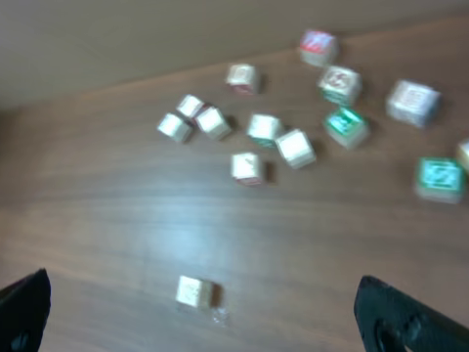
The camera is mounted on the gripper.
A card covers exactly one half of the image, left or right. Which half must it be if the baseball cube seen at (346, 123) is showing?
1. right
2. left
2
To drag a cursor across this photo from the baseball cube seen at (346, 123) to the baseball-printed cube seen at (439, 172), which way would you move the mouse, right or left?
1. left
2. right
2
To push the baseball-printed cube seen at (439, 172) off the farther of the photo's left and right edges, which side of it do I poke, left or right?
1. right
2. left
1
